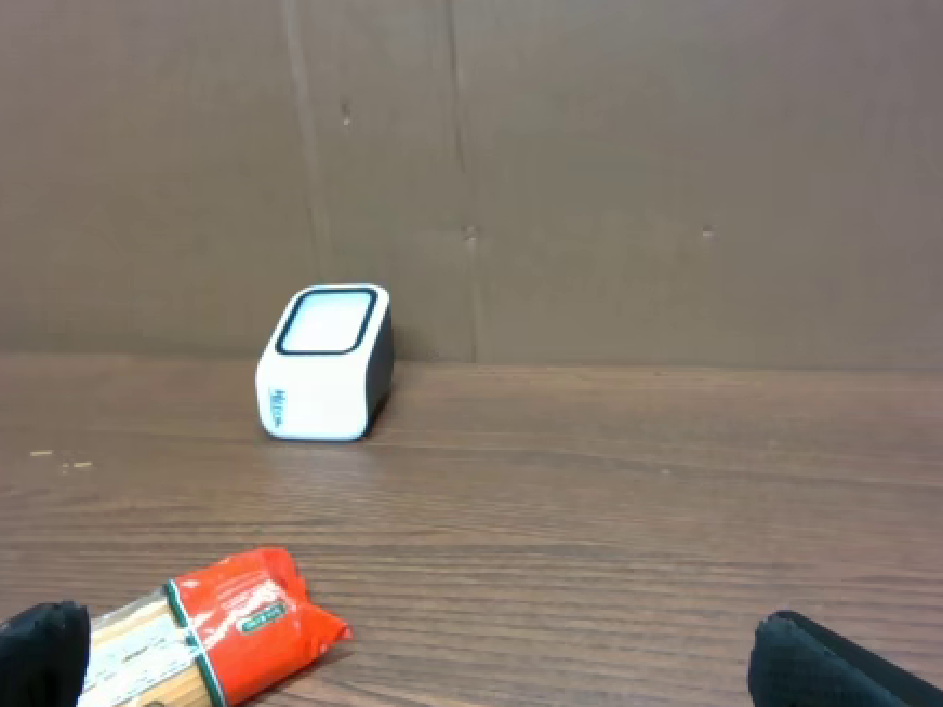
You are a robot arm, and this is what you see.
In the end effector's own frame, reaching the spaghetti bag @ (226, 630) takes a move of 9.0 cm left, 16.3 cm down and 17.2 cm forward.
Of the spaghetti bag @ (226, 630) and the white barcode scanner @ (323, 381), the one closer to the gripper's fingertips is the spaghetti bag.
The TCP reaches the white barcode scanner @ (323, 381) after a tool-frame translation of 7.5 cm left, 14.4 cm down and 40.8 cm forward.
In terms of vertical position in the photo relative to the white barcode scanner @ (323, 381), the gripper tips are further down.
